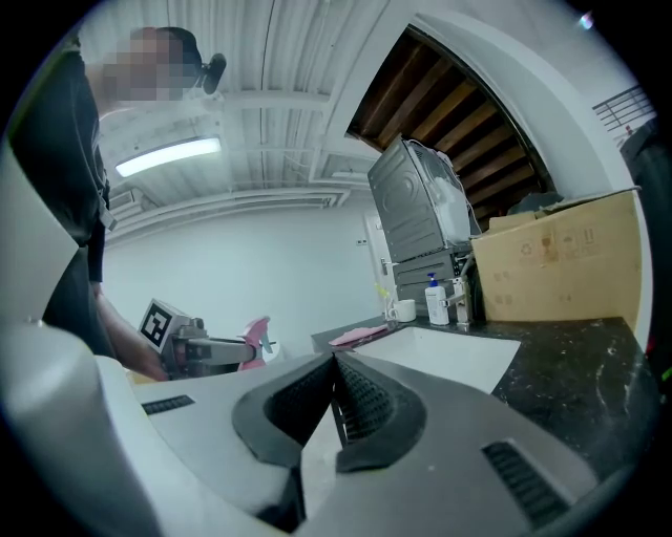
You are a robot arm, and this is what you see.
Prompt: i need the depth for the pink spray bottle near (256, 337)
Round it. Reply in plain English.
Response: Looking through the camera, the pink spray bottle near (256, 337) is about 24 cm away.

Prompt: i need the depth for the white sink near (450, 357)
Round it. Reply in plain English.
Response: Looking through the camera, the white sink near (450, 357) is about 43 cm away.

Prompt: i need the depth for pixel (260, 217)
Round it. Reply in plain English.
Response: Looking through the camera, pixel (260, 217) is about 235 cm away.

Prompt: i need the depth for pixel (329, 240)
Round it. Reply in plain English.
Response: Looking through the camera, pixel (329, 240) is about 264 cm away.

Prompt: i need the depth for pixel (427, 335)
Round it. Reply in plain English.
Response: Looking through the camera, pixel (427, 335) is about 54 cm away.

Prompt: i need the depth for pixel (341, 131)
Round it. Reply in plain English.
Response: Looking through the camera, pixel (341, 131) is about 135 cm away.

